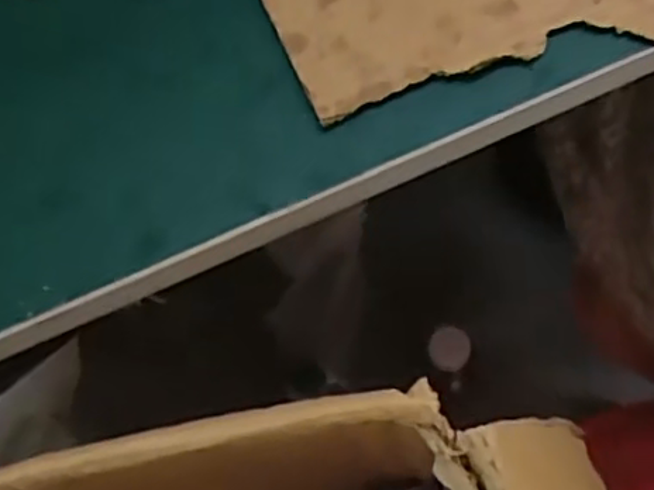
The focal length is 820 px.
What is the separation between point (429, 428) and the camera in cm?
24.0

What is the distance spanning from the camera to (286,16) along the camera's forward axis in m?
0.282

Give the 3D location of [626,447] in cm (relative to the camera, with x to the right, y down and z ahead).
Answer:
(28.8, 19.3, 79.4)

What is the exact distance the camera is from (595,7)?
27.2 cm

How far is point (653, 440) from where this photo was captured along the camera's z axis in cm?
77.1

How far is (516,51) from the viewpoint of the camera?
0.885 ft

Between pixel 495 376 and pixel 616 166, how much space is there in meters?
0.561

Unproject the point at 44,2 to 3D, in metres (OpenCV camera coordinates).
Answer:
(-0.103, -0.089, 0.298)

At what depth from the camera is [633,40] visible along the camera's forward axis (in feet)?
0.885

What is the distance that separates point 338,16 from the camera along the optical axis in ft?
0.922

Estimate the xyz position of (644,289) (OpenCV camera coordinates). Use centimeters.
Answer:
(24.3, 3.4, 62.0)

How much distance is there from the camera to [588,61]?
270mm

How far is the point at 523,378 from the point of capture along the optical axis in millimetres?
993

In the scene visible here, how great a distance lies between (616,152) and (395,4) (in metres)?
0.221
